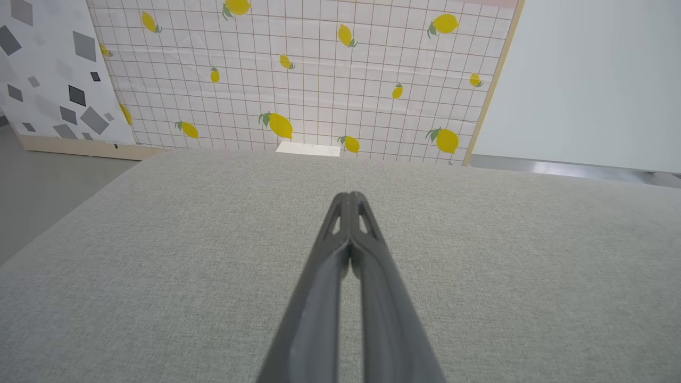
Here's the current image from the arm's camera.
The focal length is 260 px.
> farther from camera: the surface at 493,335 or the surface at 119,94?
the surface at 119,94
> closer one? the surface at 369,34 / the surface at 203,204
the surface at 203,204
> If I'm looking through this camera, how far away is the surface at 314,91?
roughly 840 mm
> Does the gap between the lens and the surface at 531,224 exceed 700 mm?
no
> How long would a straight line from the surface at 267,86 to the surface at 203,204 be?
roughly 641 mm
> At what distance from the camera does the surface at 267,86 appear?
roughly 840 mm
